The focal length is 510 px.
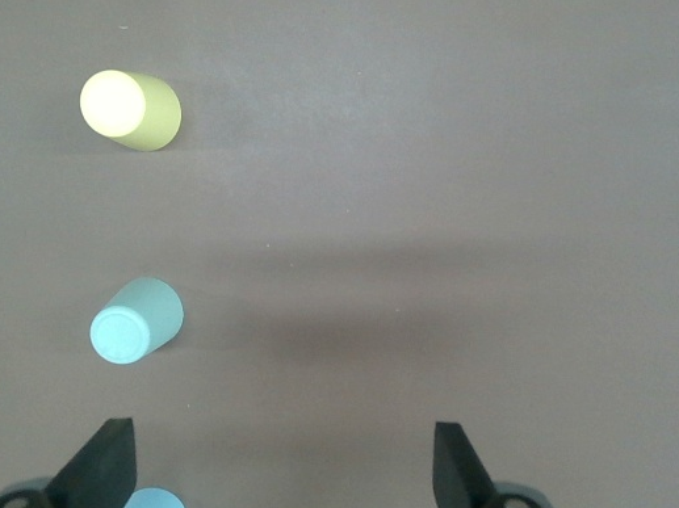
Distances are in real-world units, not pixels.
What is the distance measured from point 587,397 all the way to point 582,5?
41.5 cm

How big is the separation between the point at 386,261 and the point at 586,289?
21.9 centimetres

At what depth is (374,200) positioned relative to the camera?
0.532m

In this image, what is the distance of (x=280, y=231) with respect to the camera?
1.754 ft

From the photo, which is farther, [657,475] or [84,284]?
[657,475]

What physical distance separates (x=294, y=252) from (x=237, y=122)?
0.481 feet

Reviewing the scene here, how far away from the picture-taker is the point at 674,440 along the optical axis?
0.587 metres

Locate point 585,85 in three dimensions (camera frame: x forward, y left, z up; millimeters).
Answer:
(519, -249, 171)

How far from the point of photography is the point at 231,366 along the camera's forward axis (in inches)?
21.97

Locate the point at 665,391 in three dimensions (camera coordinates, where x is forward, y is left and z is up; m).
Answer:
(0.577, -0.364, -0.154)

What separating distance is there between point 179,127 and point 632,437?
605 millimetres

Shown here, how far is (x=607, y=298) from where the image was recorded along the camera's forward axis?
557 mm

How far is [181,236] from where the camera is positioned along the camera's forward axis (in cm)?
53.3

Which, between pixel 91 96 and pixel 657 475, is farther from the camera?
pixel 657 475

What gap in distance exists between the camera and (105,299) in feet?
1.777

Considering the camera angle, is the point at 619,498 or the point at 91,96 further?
the point at 619,498

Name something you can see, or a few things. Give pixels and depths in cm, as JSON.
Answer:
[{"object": "mint cup", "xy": [135, 323], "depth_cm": 45.8}, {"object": "brown table", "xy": [491, 194], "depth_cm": 53.5}, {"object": "yellow cup", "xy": [131, 110], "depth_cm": 43.0}]

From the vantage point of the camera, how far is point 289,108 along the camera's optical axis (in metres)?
0.514
